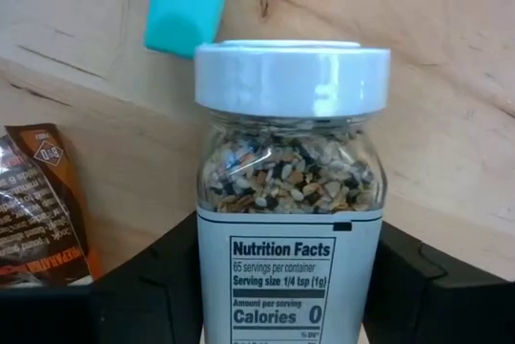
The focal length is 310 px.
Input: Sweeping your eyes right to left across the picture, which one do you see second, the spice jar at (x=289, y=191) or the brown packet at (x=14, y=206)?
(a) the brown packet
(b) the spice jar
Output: a
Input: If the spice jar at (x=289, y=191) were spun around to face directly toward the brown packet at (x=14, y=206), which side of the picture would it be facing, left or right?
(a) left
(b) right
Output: a
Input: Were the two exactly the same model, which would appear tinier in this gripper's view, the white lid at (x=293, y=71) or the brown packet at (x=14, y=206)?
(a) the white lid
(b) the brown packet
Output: b
